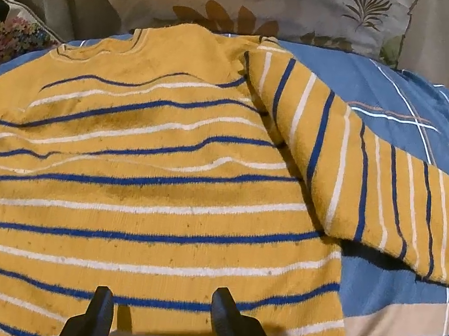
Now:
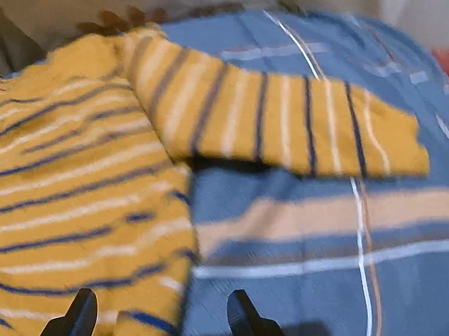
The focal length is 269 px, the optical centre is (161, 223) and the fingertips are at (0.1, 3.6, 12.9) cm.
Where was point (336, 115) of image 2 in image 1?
[447, 218]
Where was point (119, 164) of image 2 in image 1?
[258, 219]
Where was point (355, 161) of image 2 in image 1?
out of view
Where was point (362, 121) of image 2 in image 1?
out of view
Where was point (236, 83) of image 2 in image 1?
[375, 153]
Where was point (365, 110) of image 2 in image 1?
out of view
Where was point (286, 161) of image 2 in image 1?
[415, 262]
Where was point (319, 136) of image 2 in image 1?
[435, 239]
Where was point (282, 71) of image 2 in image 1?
[405, 148]
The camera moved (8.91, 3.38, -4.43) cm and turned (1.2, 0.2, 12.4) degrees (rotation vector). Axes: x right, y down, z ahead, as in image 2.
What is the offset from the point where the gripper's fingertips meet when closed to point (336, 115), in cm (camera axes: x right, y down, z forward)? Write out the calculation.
Match in image 1: (447, 218)
Lens distortion: too large to triangulate
Estimated depth ≈ 16.8 cm
Right of the camera ≈ 14.0 cm
Down from the camera ≈ -8.7 cm
Offset = (right, down, depth) − fingertips = (14.0, -8.7, 16.8) − (0.1, 3.6, 12.9) = (13.9, -12.3, 3.9) cm
Between the fingers? no
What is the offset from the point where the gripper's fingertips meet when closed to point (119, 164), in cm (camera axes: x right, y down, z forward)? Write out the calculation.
Match in image 1: (258, 219)
Lens distortion: small
Corrected for the turn = (258, 219) rotated by (-1.2, -0.2, -12.4) degrees = (254, 204)
Disparity in x = 254 − 119 = 135 px
Pixels from centre = 254 − 161 = 93 px
Depth = (focal length × move right − pixels from centre × move ahead) ÷ disparity = (269 × 8.91 − 93 × (-4.43)) ÷ 135 = (2396.79 − (-411.99)) ÷ 135 = 2808.78 ÷ 135 = 20.8 cm
Right of the camera = (x − centre x) × depth ÷ focal length = (119 − 161) × 20.8 ÷ 269 = -3.2 cm
Down from the camera = (y − centre y) × depth ÷ focal length = (164 − 223) × 20.8 ÷ 269 = -4.6 cm
Offset = (right, down, depth) − fingertips = (-3.2, -4.6, 20.8) − (0.1, 3.6, 12.9) = (-3.3, -8.2, 7.9) cm
Between the fingers? no
